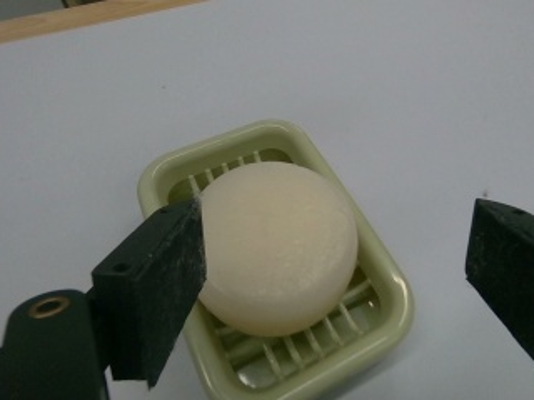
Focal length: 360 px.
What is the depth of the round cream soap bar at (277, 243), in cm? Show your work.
Real size ≈ 6.7 cm
Edges: (275, 161), (281, 335)
Size in pixels = sqrt((281 - 275)^2 + (335 - 161)^2) = 174 px
Depth = focal length * real size / size in pixels = 360 * 6.7 / 174 = 13.9 cm
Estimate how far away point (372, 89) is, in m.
0.247
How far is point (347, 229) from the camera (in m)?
0.138
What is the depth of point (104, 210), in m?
0.191
